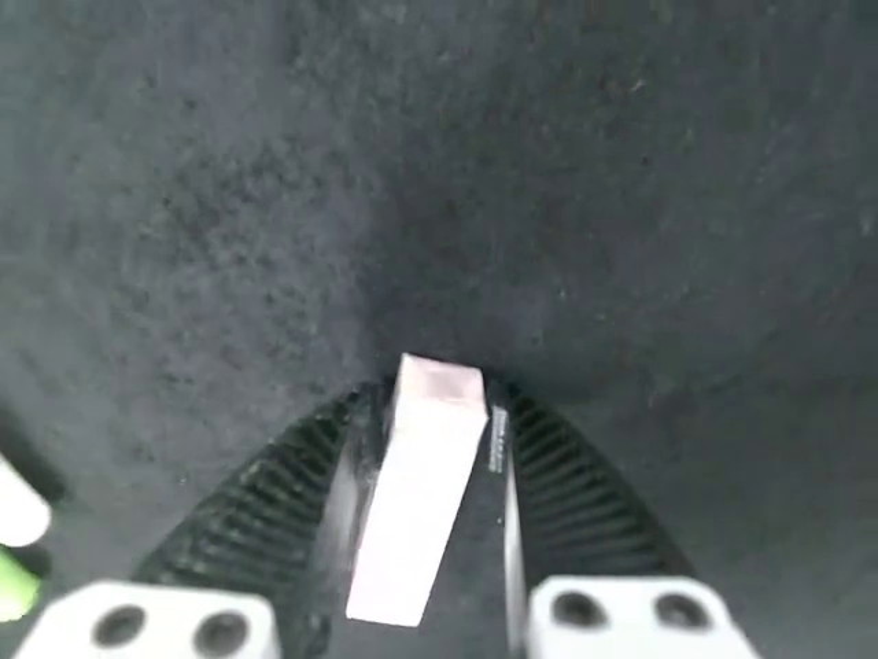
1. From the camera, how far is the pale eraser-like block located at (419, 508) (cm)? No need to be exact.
12 centimetres
